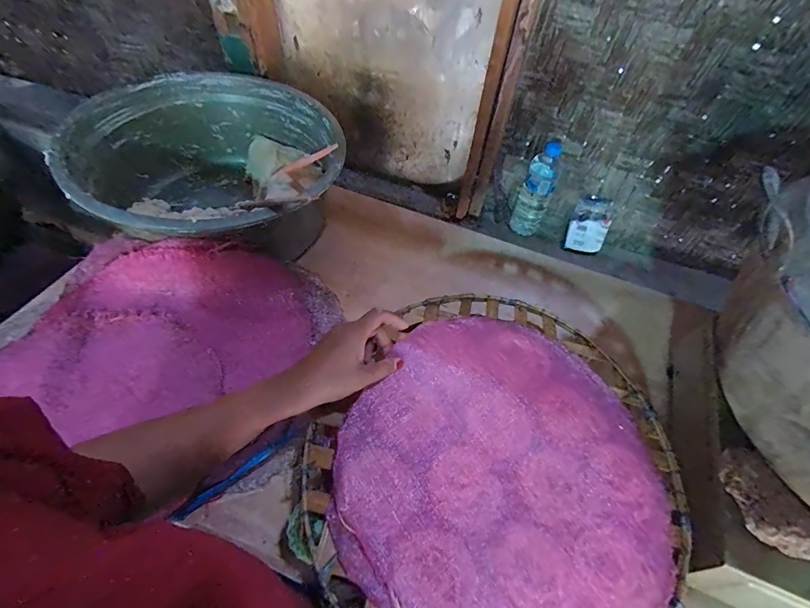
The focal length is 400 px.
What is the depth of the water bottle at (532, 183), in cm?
88.5
